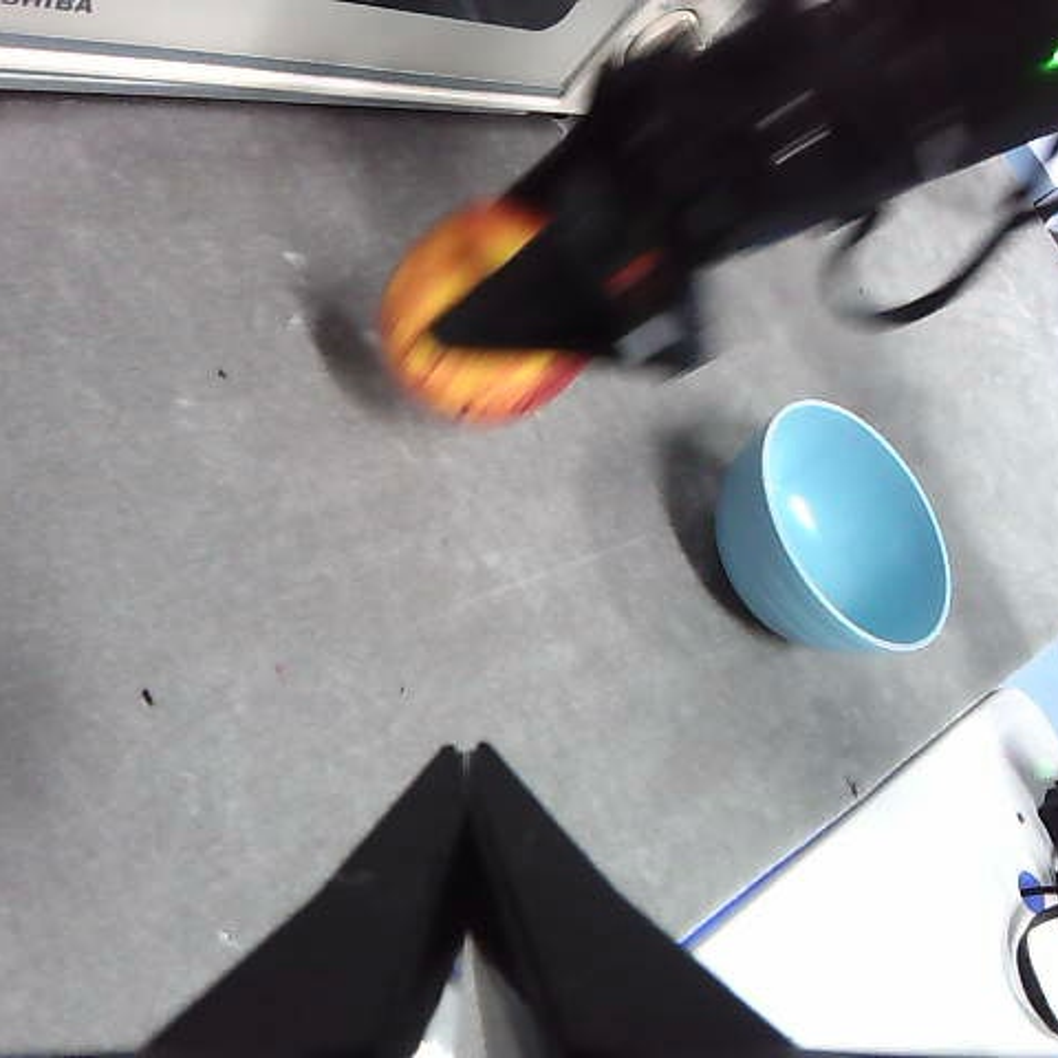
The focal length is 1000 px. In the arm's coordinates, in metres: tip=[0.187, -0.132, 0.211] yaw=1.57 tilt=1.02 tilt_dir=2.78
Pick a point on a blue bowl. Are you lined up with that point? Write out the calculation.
Blue bowl: pixel (832, 549)
Going straight down, the gripper lands at: (108, 991)
Offset right in the image: about 0.315 m
Offset up in the image: about 0.221 m
Image right, in the arm's axes = (cos(yaw), sin(yaw)) = (cos(1.57), sin(1.57)) = (0.001, 1.000)
Image up, in the arm's axes = (-sin(yaw), cos(yaw)) = (-1.000, 0.001)
Move = offset right * image right + offset up * image up = 0.315 * (0.001, 1.000) + 0.221 * (-1.000, 0.001) = (-0.221, 0.315) m
Target = tip + move = (0.187, -0.132) + (-0.221, 0.315) = (-0.034, 0.183) m
Distance to move = sqrt((-0.221)^2 + 0.315^2) = 0.385 m
Lined up (within 0.02 m)? 0.385 >= 0.02, so no
